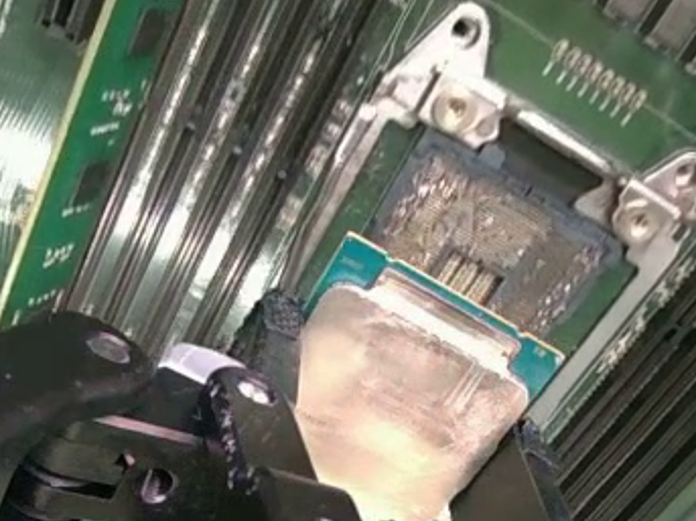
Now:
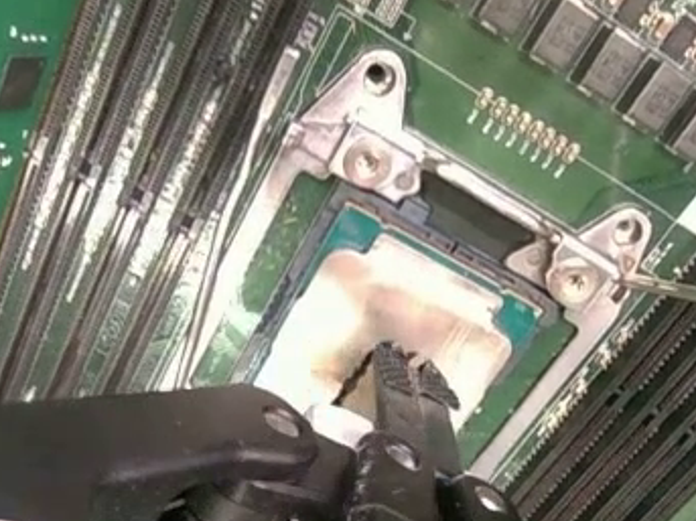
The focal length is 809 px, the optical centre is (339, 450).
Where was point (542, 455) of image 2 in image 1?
[603, 390]
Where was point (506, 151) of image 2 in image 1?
[577, 100]
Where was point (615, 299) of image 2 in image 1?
[676, 238]
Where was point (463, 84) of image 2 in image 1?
[541, 37]
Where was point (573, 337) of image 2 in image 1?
[633, 277]
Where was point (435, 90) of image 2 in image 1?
[515, 42]
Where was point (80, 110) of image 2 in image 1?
[188, 65]
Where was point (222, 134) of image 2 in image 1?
[320, 85]
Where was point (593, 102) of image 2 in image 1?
[659, 53]
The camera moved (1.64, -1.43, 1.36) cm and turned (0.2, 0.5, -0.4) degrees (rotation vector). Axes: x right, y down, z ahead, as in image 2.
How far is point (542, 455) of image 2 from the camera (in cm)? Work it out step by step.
In image 1: (603, 390)
Lens distortion: small
With the camera's turn undone = (603, 390) rotated by (-0.2, -0.5, 0.4) degrees = (596, 395)
Shift in y = 395 − 455 = -60 px
Pixels from centre = 395 − 450 = -55 px
Depth = (focal length × move down − pixels from centre × move ahead) / shift = (809 × (-1.43) − (-55) × 1.36) / (-60) = (-1156.87 − (-74.8)) / (-60) = -1082.07 / (-60) = 18.0 cm
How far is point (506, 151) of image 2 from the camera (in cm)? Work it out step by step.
In image 1: (577, 100)
Lens distortion: small
With the camera's turn undone = (577, 100) rotated by (-0.2, -0.5, 0.4) degrees = (571, 106)
Shift in x = 571 − 506 = 65 px
Pixels from centre = 571 − 339 = 232 px
Depth = (focal length × move right − pixels from centre × move ahead) / shift = (809 × 1.64 − 232 × 1.36) / 65 = (1326.76 − 315.52) / 65 = 1011.24 / 65 = 15.6 cm
